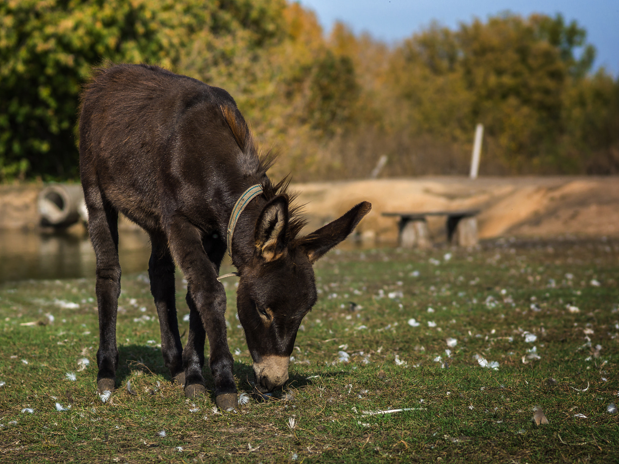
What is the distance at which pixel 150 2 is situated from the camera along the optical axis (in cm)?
2143

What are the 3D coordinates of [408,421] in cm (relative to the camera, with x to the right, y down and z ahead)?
(64, 123, 406)

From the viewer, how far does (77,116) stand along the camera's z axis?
6.53 m

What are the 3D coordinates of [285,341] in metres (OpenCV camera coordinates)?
(-0.15, 0.70, 4.02)

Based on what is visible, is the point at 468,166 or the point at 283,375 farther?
the point at 468,166

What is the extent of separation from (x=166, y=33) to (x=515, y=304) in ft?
59.3

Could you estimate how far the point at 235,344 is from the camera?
6264 mm

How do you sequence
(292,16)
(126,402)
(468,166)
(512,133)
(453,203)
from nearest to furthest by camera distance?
1. (126,402)
2. (453,203)
3. (468,166)
4. (512,133)
5. (292,16)

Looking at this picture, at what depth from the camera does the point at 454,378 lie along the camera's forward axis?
5035 mm

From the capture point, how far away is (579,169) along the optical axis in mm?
26222

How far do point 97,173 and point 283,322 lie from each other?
2.24 m

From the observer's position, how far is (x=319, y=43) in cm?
3624

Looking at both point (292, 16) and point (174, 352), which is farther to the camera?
point (292, 16)

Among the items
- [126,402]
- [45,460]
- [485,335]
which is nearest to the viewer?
[45,460]

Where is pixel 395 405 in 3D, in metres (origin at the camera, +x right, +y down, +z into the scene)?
(0.59, 1.20, 4.36)

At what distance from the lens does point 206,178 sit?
4.38 m

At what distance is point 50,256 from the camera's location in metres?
14.9

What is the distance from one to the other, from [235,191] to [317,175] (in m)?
24.7

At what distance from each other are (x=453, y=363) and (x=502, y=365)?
1.36 feet

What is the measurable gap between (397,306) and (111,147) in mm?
4461

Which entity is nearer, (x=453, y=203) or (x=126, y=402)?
(x=126, y=402)

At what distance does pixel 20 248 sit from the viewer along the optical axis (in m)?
16.1

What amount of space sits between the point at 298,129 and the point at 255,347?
2633cm
